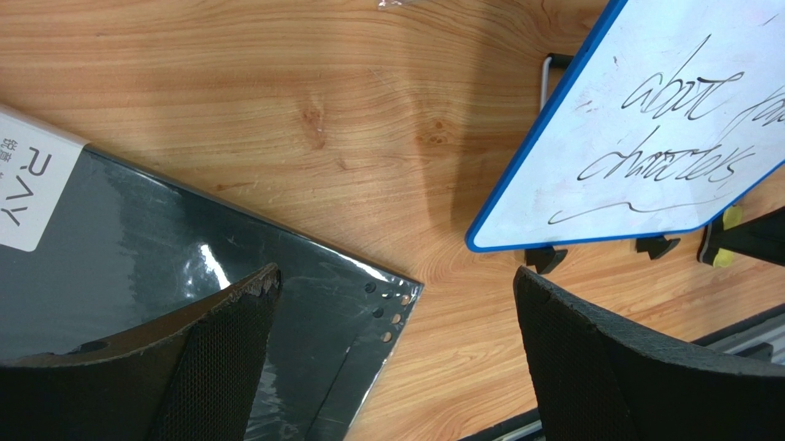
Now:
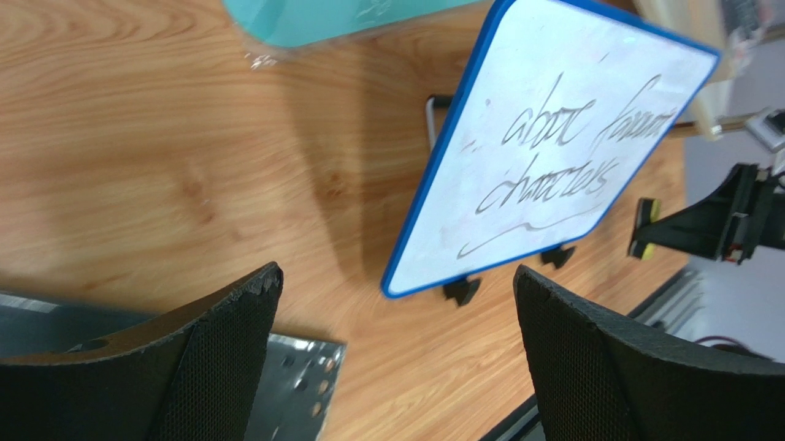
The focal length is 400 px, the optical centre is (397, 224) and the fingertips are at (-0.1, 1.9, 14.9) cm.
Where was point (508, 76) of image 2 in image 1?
[645, 32]
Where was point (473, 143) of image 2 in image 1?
[590, 102]
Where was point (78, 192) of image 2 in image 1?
[221, 105]
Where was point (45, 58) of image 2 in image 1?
out of view
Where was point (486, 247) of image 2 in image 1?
[580, 219]
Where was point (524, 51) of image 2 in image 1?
[670, 4]
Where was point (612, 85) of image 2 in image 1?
[771, 56]
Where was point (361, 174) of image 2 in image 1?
[464, 126]
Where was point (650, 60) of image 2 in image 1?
out of view
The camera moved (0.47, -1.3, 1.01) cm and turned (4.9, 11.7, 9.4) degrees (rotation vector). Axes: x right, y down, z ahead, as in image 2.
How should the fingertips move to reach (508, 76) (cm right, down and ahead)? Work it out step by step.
Match in image 1: (645, 32)
Lens distortion: small, but there's too little parallax to triangulate reliably
Depth by eye ≈ 20.3 cm
Right of the camera = (x - centre x) * depth / focal length = (508 - 397) * 20.3 / 400 = 5.6 cm
Down from the camera = (y - centre y) * depth / focal length = (76 - 224) * 20.3 / 400 = -7.5 cm
Offset = (right, down, depth) - fingertips = (5.6, -7.5, 20.3) - (-0.1, 1.9, 14.9) = (5.7, -9.4, 5.4) cm
Between the fingers? no
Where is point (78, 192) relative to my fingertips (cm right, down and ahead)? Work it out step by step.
Match in image 1: (221, 105)
Lens distortion: small
Corrected for the turn = (221, 105) rotated by (-4.9, -11.7, -9.4) degrees = (100, 169)
Disparity in y = 169 - 192 = -23 px
Pixels from centre = 169 - 224 = -55 px
Depth = (focal length * move down - pixels from centre * move ahead) / disparity = (400 * (-1.3) - (-55) * 1.01) / (-23) = (-520 - (-55.55)) / (-23) = -464.45 / (-23) = 20.2 cm
Right of the camera ≈ -16.4 cm
Down from the camera ≈ -1.7 cm
Offset = (right, down, depth) - fingertips = (-16.4, -1.7, 20.2) - (-0.1, 1.9, 14.9) = (-16.3, -3.6, 5.3) cm
Between the fingers? no
